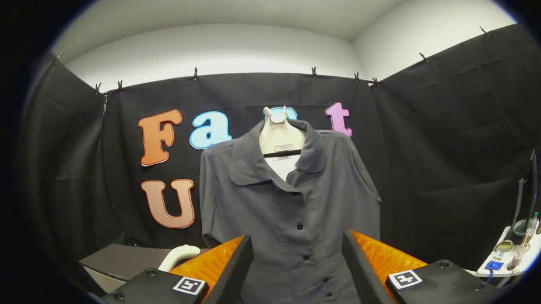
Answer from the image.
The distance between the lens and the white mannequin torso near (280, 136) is 19.5 in.
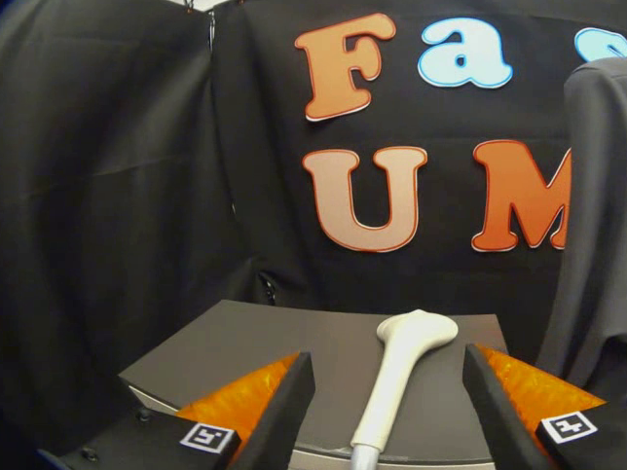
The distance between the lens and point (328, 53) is 33.4 in.
